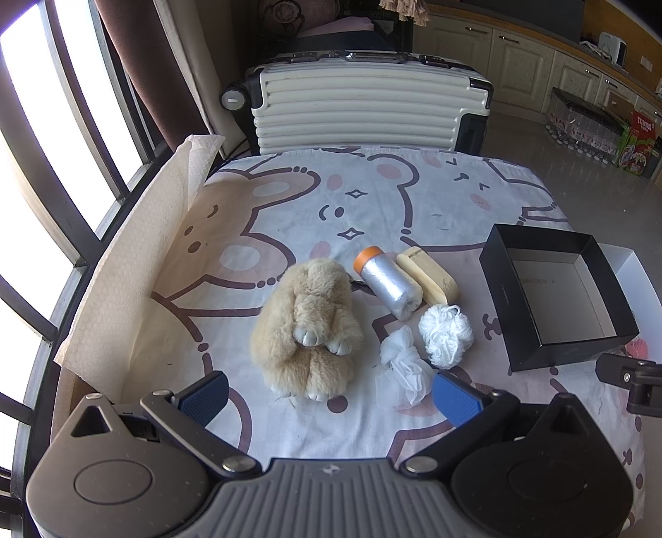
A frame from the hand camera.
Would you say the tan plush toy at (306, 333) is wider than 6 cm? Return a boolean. True
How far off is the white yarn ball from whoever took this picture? 31 cm.
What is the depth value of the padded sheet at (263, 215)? 49 cm.
